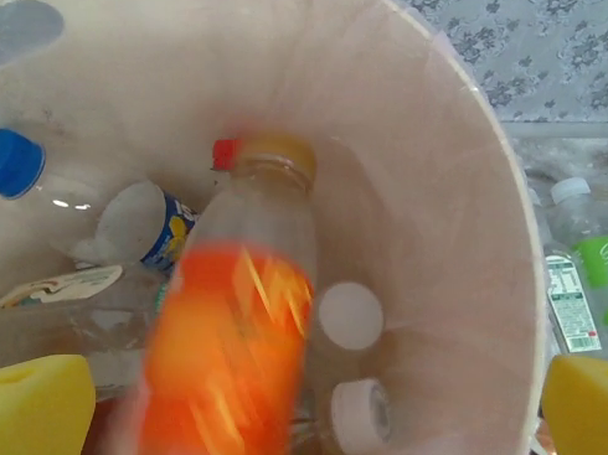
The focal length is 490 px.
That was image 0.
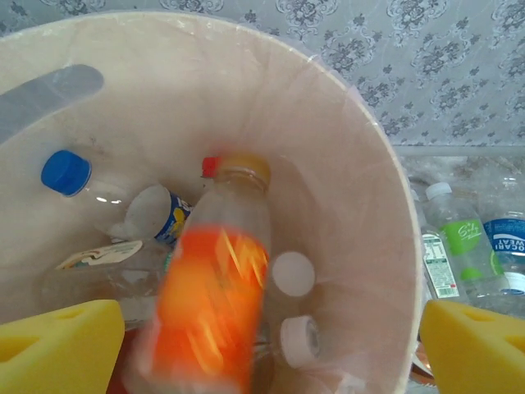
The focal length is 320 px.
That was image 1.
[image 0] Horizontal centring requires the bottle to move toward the right.
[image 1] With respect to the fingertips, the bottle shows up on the left side of the frame.
